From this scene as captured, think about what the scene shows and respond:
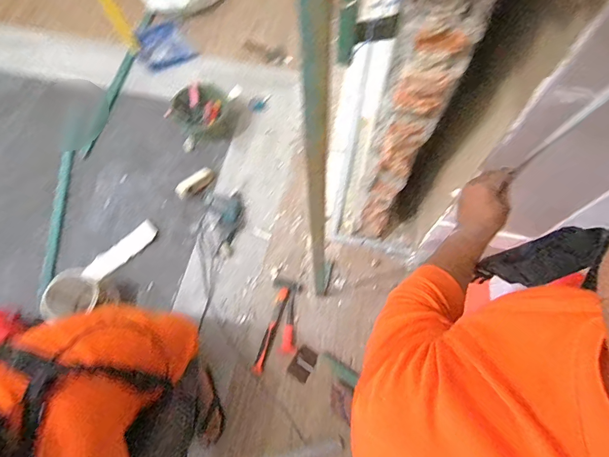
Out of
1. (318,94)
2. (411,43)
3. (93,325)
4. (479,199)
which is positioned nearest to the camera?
(318,94)

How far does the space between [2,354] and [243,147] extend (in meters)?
1.120

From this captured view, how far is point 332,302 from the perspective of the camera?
4.773ft

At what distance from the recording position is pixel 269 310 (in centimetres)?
145.5

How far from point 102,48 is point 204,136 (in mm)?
1114

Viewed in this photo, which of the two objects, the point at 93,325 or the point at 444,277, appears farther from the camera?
the point at 93,325

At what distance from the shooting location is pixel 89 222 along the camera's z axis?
155.2cm

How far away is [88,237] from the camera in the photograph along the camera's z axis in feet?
5.056

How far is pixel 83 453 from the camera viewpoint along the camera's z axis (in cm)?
85.0

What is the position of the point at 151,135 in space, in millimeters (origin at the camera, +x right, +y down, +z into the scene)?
(-780, -473, 1884)

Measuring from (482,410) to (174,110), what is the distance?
5.331ft

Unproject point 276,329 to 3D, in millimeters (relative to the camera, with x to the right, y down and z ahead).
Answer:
(-109, 391, 1432)

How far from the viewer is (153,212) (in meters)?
1.637

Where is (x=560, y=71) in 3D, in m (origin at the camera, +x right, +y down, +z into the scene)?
(0.432, -0.266, 0.626)

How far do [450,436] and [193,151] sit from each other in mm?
1653

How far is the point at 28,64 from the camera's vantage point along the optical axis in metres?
1.971

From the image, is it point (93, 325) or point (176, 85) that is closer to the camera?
point (93, 325)

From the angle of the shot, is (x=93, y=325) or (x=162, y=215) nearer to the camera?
(x=93, y=325)

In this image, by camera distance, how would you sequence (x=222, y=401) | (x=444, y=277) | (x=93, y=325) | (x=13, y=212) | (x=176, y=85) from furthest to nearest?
(x=176, y=85), (x=13, y=212), (x=222, y=401), (x=93, y=325), (x=444, y=277)

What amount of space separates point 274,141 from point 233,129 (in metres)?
0.191

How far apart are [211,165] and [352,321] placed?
0.943m

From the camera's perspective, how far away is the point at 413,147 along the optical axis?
3.420 ft

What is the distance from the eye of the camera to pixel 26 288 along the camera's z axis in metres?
1.423
